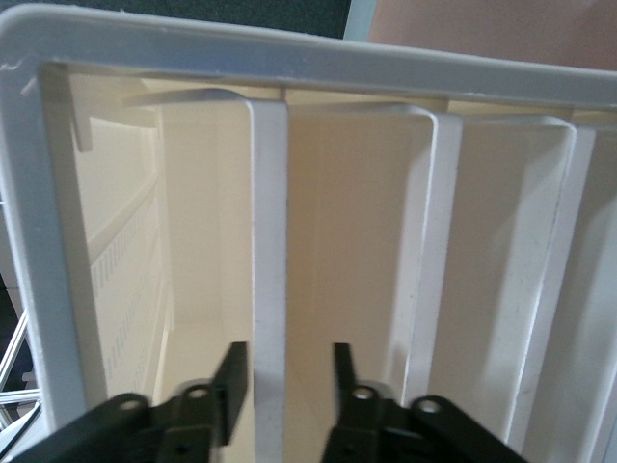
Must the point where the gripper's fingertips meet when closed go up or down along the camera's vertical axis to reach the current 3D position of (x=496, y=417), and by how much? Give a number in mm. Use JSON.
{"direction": "down", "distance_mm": 36}

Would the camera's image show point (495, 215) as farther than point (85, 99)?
Yes

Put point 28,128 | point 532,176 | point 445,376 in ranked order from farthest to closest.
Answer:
point 445,376
point 532,176
point 28,128

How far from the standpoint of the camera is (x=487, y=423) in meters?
0.207

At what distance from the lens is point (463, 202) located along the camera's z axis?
20.1 centimetres

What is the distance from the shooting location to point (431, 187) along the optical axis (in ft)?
0.462

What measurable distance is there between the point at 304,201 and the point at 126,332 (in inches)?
5.06

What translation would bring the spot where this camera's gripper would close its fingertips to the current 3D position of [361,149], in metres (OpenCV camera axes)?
(0.034, -0.104, 0.018)

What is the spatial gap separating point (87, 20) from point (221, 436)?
12.3 cm

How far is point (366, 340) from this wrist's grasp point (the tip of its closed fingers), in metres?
0.055

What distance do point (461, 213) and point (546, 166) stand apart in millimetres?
48

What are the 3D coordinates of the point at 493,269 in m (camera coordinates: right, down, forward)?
(0.099, 0.018, 0.202)

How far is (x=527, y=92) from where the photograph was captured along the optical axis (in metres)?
0.134

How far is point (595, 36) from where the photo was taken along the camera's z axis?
0.242 m

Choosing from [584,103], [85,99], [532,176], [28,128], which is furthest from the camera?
[532,176]

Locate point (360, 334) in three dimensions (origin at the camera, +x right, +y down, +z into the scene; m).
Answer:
(0.027, 0.055, 0.210)

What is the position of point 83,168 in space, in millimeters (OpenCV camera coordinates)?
(-74, -22, 120)

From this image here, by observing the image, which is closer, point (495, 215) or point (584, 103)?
point (584, 103)

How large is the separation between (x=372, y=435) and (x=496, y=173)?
152 mm

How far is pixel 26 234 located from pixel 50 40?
0.050 meters

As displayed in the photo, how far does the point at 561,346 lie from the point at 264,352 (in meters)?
0.210

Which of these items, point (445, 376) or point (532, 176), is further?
point (445, 376)

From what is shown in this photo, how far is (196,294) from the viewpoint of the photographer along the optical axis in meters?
0.505

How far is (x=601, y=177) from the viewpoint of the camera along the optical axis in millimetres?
206

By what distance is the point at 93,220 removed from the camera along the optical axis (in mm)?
133

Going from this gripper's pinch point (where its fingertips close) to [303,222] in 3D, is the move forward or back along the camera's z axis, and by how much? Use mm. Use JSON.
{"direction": "forward", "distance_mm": 84}

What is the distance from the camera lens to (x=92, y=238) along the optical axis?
13.4cm
